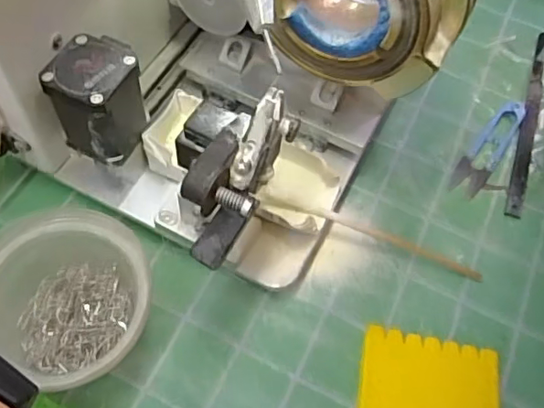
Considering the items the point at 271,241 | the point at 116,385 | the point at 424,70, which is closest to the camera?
the point at 424,70

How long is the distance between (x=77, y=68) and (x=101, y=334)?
151 millimetres

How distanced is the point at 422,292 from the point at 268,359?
0.11 m

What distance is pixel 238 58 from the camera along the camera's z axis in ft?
1.25

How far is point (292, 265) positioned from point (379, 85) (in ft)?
0.40

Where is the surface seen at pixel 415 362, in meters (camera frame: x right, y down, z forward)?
(0.086, 0.095, 0.324)

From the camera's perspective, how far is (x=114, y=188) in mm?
358

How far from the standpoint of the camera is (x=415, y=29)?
0.26m

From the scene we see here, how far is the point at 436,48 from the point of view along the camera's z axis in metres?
0.28

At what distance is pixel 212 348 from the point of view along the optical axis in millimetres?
326

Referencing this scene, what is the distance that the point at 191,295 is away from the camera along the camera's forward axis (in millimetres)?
342

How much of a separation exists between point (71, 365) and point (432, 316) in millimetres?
225

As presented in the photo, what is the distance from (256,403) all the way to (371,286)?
10.7 cm

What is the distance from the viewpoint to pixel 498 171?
41.1 centimetres

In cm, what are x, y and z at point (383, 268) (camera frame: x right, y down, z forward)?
(7.6, 4.4, 36.6)

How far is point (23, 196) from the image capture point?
14.49 inches

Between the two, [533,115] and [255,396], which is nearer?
[255,396]

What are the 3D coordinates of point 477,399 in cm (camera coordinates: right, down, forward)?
(12.0, 11.4, 31.8)

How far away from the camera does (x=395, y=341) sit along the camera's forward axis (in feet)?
1.08

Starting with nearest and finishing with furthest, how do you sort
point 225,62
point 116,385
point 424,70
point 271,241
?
1. point 424,70
2. point 116,385
3. point 271,241
4. point 225,62

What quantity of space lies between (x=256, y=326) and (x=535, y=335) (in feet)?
0.59

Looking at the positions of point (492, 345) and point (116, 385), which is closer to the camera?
point (116, 385)
